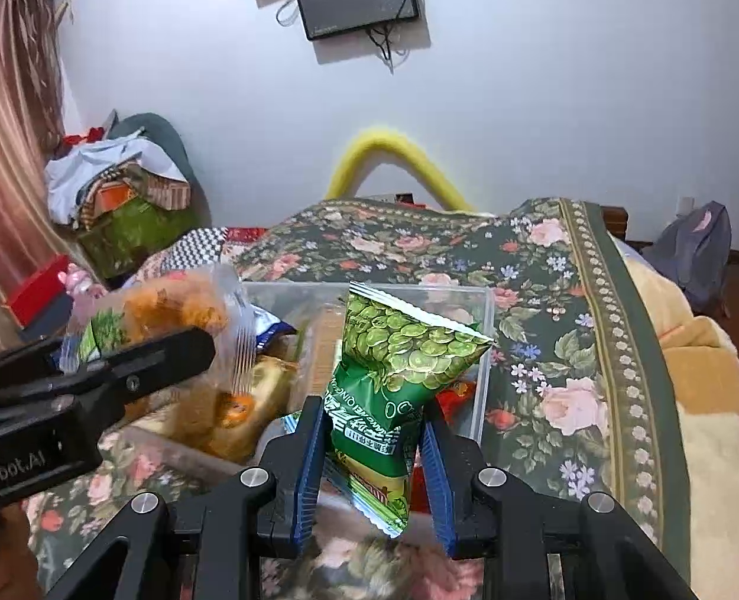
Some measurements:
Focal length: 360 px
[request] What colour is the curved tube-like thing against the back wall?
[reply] Bright yellow
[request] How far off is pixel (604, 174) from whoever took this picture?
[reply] Maybe 110.0 cm.
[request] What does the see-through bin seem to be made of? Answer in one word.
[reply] Plastic
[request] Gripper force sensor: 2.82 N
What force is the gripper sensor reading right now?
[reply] 2.82 N
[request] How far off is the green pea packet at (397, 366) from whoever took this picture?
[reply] I'd estimate 10.1 cm.
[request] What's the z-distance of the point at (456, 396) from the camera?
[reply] Maybe 22.6 cm.
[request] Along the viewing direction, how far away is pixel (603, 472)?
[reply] That's 17.5 cm.
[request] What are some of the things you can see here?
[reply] There is a snack packet held by a gripper, a clear bin of packaged food, a flowery cloth, a curtain and a pile of fabric.
